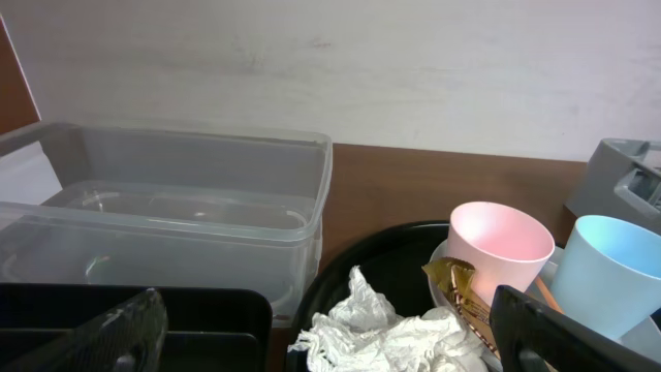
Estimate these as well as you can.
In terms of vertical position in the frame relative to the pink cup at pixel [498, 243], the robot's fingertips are further down.
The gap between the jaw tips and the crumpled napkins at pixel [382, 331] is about 6.4 in.
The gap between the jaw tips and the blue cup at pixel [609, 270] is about 10.4 in.
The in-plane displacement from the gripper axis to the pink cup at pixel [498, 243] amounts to 6.3 in to the right and 4.5 in down.
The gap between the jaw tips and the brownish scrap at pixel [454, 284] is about 7.4 in.
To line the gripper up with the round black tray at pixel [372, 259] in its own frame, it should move 1.7 in to the right and 5.9 in down.
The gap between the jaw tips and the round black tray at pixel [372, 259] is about 10.3 in.
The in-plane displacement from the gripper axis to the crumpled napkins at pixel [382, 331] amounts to 1.5 in to the right and 4.9 in down.
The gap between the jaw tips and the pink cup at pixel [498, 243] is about 10.8 in.
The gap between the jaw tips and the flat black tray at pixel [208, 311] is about 8.0 in.
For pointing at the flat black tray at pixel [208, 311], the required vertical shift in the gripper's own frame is down.
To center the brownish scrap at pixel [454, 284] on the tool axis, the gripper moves 3.7 in to the right and 4.2 in down.
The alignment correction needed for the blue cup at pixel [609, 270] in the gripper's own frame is 8.3 in to the right and 3.7 in down.
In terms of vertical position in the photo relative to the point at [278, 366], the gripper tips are further up.
